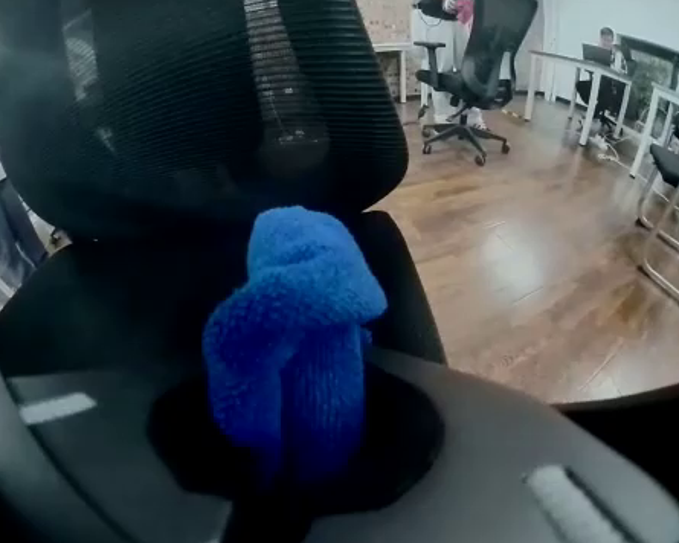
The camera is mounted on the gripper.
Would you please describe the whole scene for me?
A fluffy blue cloth is in the foreground, in front of a black office chair with a mesh back. Behind it is an office with a shiny wooden floor, white-legged desks and more chairs. One person is standing near a chair, and another is sitting at a desk in the background.
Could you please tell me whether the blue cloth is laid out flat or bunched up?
Bunched up
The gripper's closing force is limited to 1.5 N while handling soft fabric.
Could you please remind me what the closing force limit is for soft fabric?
The closing force limit for soft fabric is 1.5 N.
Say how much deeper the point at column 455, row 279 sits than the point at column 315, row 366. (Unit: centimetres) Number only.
73.1
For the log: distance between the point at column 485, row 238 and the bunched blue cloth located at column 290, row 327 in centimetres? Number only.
105.8
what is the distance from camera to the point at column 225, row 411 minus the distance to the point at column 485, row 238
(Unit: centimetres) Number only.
-84.4
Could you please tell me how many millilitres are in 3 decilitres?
300 millilitres
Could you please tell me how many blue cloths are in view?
There is one blue cloth in view.
